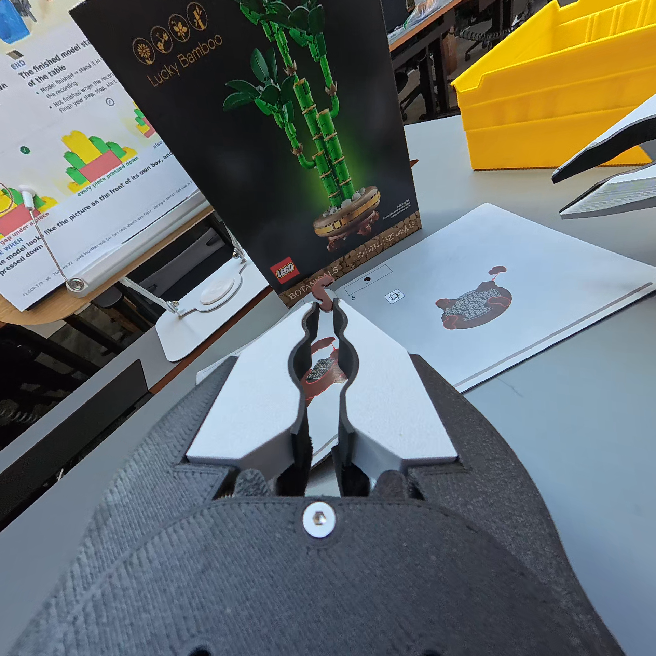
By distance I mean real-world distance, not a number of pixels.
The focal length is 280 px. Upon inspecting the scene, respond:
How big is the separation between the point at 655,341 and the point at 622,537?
0.114 m

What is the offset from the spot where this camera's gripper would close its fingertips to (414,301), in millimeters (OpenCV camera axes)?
(82, -11, 108)

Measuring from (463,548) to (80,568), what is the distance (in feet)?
0.216

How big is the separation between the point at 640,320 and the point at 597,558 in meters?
0.141

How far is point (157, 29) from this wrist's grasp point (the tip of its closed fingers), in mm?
206

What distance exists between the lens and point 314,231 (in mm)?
288

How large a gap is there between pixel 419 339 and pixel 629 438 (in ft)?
0.419

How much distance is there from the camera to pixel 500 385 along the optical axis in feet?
0.597

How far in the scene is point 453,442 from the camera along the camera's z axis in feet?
0.220

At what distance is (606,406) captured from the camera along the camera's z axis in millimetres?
153

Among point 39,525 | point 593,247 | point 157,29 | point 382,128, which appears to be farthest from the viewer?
point 39,525

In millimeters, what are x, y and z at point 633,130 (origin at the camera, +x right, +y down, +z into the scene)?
(171, -111, 154)

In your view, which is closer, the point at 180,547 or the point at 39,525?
the point at 180,547

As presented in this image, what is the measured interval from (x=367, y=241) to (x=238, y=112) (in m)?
0.169

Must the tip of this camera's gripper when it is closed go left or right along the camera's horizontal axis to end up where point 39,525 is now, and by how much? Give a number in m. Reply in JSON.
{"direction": "left", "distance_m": 0.289}

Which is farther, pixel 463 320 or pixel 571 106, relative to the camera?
pixel 571 106

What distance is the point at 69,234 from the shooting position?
262 millimetres

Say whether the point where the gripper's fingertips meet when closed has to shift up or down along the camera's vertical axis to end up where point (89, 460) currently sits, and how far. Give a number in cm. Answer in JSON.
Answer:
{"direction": "down", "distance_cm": 16.3}

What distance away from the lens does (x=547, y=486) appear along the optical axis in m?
0.142

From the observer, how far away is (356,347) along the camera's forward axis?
99 mm

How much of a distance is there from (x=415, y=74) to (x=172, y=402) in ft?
16.204

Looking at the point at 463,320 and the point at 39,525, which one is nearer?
the point at 463,320

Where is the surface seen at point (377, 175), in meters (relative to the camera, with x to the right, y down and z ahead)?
(0.050, -0.152, 0.275)

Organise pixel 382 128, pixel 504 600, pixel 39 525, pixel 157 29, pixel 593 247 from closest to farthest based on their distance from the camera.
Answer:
pixel 504 600, pixel 157 29, pixel 593 247, pixel 382 128, pixel 39 525

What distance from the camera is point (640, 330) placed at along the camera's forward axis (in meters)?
0.169

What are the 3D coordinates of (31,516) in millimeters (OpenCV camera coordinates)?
(-310, 198, 288)

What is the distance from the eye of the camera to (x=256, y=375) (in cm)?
8.7
